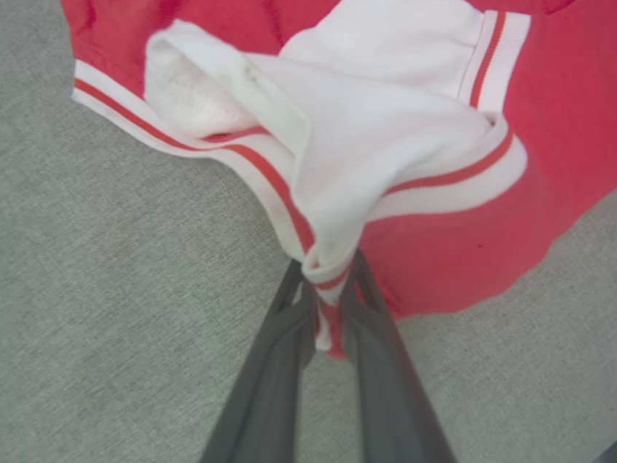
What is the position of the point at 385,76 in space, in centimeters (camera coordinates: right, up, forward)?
(3.0, 6.1, 13.8)

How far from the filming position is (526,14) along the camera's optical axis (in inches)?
5.59

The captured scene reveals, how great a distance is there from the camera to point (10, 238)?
0.161 metres

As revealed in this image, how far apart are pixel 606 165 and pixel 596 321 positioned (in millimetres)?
73

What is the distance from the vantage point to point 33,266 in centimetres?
15.9

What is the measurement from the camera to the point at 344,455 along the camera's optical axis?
0.506 ft

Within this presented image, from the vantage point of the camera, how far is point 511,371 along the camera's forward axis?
0.506 feet

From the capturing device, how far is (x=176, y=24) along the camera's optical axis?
138mm

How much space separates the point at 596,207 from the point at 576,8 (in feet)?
0.295

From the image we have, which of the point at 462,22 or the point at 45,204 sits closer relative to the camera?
the point at 462,22

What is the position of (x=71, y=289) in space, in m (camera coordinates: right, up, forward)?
(-0.099, -0.024, 0.158)

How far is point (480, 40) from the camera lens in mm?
140

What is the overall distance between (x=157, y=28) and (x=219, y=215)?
79 millimetres

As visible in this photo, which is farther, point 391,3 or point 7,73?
point 7,73

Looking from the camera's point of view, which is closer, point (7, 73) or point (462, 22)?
point (462, 22)

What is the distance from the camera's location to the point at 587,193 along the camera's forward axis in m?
0.143

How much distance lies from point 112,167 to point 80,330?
7.0 centimetres

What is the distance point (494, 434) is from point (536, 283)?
0.073 m

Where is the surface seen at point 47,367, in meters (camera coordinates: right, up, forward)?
(-0.109, -0.057, 0.157)

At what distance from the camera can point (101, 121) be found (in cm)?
16.1

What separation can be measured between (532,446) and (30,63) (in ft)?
0.960
